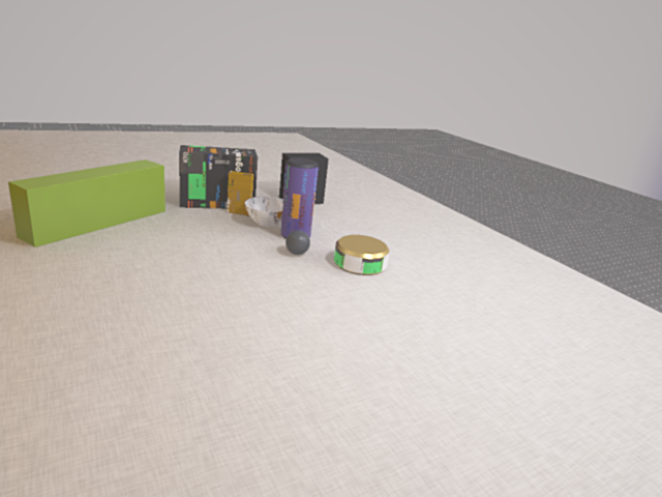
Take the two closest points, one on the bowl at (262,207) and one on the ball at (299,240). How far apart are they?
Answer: 7.4 cm
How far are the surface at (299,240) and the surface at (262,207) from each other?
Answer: 18.4 cm
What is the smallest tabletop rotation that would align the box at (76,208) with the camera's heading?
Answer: 30 deg
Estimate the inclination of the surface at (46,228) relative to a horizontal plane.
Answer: 90 deg
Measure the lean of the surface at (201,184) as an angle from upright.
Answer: 0 deg
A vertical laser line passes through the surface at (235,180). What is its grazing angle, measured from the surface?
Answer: 0 deg
